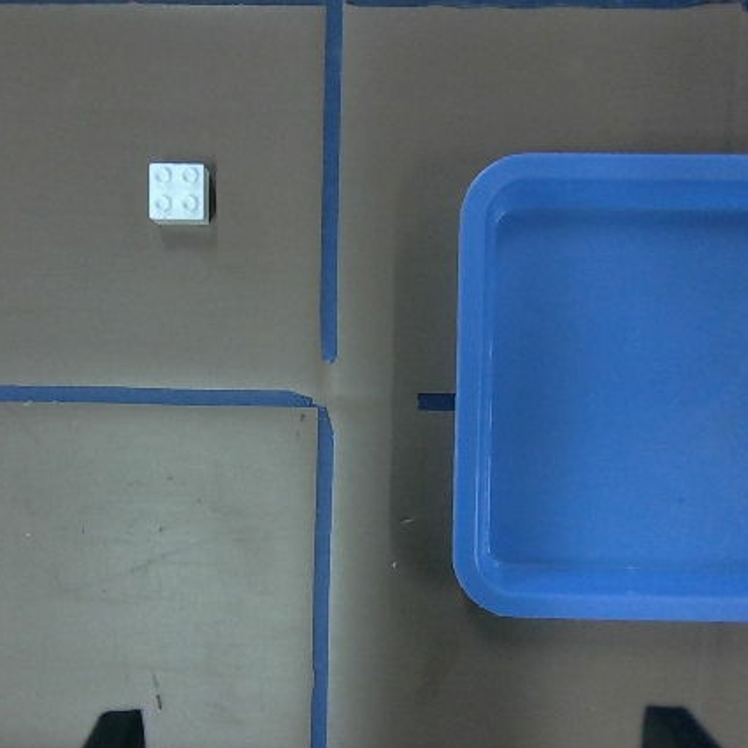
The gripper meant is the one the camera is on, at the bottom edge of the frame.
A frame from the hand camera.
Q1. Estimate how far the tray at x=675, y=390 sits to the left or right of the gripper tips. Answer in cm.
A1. For the fingers to line up with the tray, the hand should shift 19.1 cm to the right.

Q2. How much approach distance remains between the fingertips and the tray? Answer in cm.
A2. Along where the gripper points, the separation between its tips and the tray is 34.2 cm.

